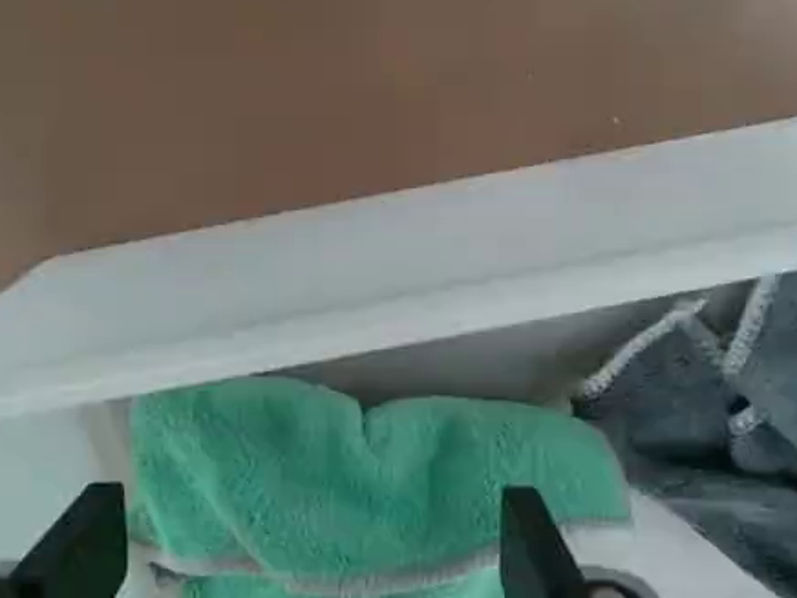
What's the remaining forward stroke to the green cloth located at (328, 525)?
around 30 millimetres
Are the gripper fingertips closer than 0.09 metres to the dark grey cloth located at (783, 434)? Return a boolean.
false
